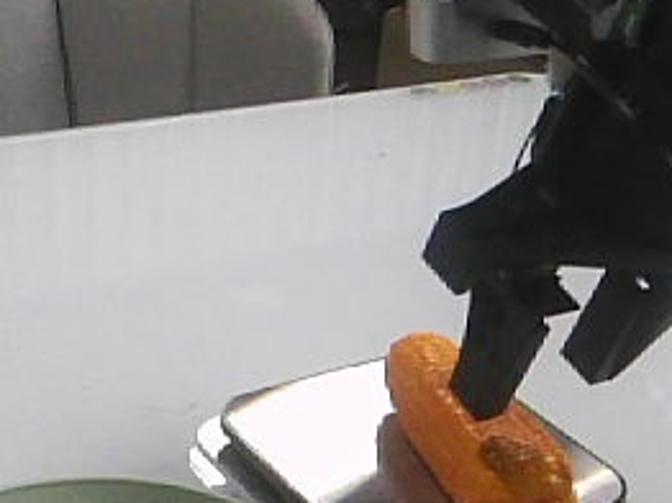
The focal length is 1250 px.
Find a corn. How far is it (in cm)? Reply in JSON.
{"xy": [501, 468], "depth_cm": 47.5}
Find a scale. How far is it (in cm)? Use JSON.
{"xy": [314, 447], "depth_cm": 53.8}
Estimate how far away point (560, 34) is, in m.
0.410
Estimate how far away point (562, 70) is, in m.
0.447
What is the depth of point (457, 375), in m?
0.480
